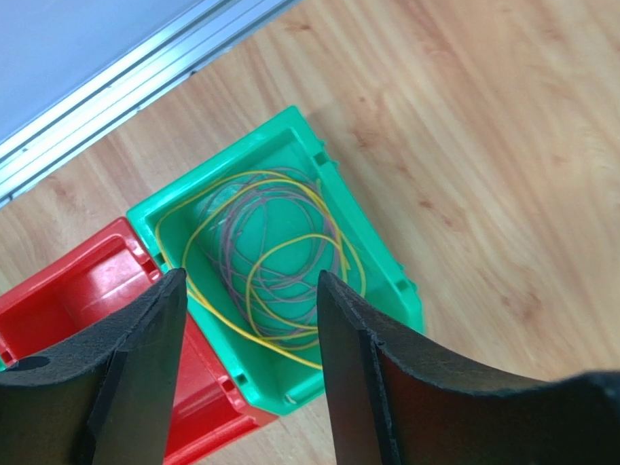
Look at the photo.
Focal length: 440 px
gripper approach offset of the green bin at (211, 163):
4.5 inches.
sideways alignment to the green bin at (211, 163):
1.0 inches left.
